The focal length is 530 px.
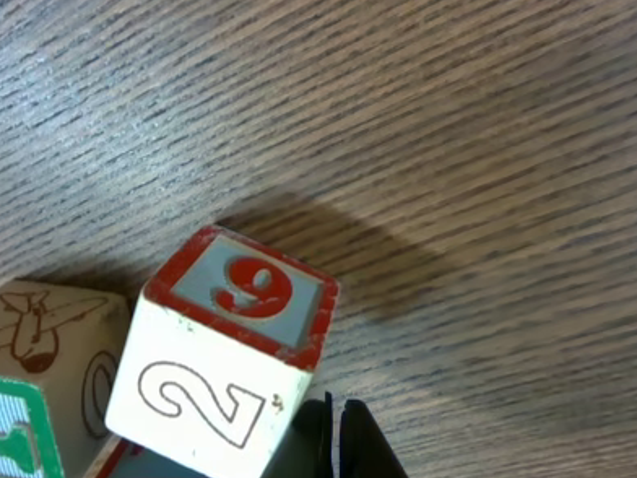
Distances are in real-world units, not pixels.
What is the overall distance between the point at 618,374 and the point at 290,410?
6.8 cm

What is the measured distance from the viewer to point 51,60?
9.8 centimetres

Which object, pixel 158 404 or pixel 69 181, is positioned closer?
pixel 158 404

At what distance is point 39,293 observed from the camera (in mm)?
116

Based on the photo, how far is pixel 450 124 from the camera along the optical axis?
89mm

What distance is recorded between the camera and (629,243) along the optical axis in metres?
0.09

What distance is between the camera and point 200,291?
0.285 ft

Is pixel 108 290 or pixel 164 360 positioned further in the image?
pixel 108 290

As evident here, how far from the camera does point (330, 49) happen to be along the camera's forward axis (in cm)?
8.8

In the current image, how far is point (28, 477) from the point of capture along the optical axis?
0.10m

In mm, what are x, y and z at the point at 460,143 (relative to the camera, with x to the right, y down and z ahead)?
(25, -16, 90)

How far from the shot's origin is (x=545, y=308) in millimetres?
100

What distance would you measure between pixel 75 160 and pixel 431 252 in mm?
72

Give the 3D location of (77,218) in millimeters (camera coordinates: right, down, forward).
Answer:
(-50, -4, 111)

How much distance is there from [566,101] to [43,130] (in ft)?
0.32

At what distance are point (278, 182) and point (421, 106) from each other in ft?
0.10

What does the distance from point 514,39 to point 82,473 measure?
111mm

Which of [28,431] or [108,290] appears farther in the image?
[108,290]

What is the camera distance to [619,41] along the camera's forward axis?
79 millimetres

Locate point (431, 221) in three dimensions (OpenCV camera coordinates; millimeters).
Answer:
(21, -3, 97)
